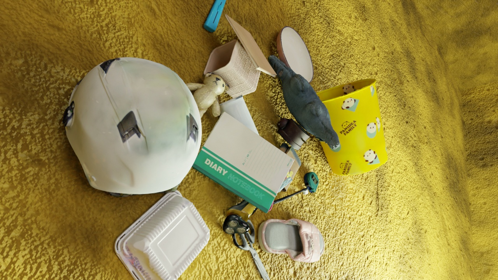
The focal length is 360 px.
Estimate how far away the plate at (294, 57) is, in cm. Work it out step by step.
Edges: (276, 38), (313, 74)
True size across the view ≈ 16.5 cm
Size in pixels = √((313 - 276)² + (74 - 38)²) = 52 px
Depth = focal length · true size / size in pixels = 360 · 16.5 / 52 = 114.2 cm
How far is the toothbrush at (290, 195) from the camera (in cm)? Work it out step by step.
Edges: (273, 201), (308, 190)
True size across the view ≈ 10.3 cm
Size in pixels = √((308 - 273)² + (201 - 190)²) = 37 px
Depth = focal length · true size / size in pixels = 360 · 10.3 / 37 = 100.2 cm
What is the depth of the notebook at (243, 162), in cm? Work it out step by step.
Edges: (205, 141), (280, 189)
True size across the view ≈ 20.6 cm
Size in pixels = √((280 - 205)² + (189 - 141)²) = 89 px
Depth = focal length · true size / size in pixels = 360 · 20.6 / 89 = 83.3 cm
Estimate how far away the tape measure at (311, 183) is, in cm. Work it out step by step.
Edges: (311, 171), (311, 192)
True size across the view ≈ 6.4 cm
Size in pixels = 192 - 171 = 21 px
Depth = focal length · true size / size in pixels = 360 · 6.4 / 21 = 109.7 cm
